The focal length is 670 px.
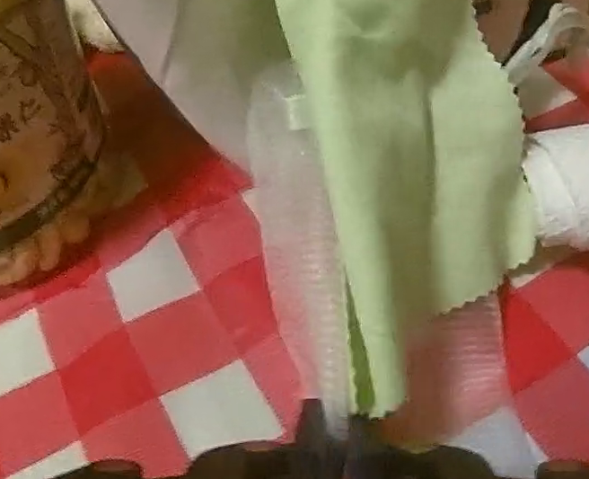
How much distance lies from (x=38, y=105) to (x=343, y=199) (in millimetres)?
106

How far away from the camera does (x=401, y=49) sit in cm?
15.8

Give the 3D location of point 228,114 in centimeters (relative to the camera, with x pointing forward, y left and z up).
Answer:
(18.1, 1.8, 3.4)

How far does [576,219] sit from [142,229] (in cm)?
14.5

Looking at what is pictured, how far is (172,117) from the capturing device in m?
0.268

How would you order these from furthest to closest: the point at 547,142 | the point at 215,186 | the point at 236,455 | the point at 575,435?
1. the point at 215,186
2. the point at 547,142
3. the point at 575,435
4. the point at 236,455

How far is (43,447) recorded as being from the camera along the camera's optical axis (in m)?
0.186

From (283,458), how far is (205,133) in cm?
10.5

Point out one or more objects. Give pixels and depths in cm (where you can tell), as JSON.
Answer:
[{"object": "translucent ribbed plastic sheet", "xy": [298, 225]}, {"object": "thin pale-green cloth", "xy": [390, 44], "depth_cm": 15.6}]

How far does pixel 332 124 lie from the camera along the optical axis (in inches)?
5.87

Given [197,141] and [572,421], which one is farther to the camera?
[197,141]

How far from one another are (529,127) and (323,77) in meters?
0.125

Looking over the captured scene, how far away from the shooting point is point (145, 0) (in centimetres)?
15.6

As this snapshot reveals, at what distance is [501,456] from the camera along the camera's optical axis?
0.550 ft

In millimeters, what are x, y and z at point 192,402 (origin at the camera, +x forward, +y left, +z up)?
(191, 30, -47)

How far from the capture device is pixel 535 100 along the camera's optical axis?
0.252 m

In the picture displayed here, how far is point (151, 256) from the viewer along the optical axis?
8.92 inches

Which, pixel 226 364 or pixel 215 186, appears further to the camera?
pixel 215 186
